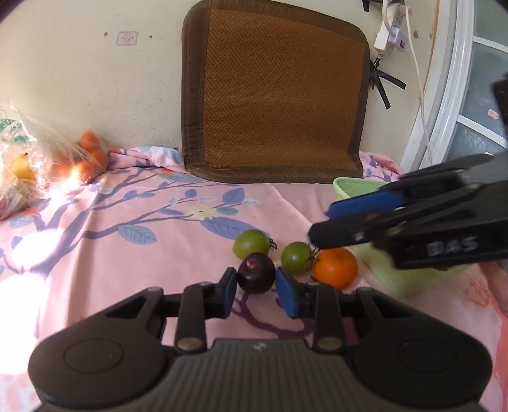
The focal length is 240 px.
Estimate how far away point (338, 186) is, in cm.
23.7
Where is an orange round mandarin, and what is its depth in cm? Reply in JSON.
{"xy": [336, 268], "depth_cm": 17.3}
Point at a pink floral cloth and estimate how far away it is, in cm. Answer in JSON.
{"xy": [105, 228], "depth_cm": 18.9}
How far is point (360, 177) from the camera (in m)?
0.47
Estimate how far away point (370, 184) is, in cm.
28.4
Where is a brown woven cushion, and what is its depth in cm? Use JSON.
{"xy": [273, 95], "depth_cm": 36.5}
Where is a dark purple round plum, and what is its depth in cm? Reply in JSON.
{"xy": [256, 277], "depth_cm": 13.8}
